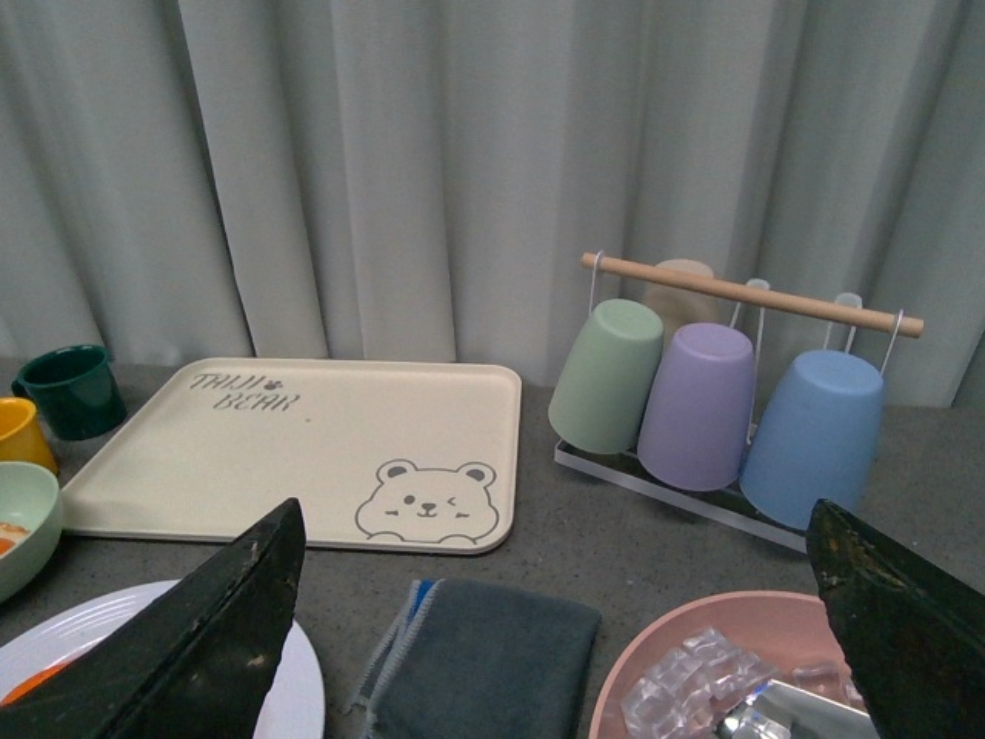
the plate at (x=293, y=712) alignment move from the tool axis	4.8 inches left and 10.6 inches down
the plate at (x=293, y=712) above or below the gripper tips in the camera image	below
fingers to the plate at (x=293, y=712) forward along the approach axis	5.0 inches
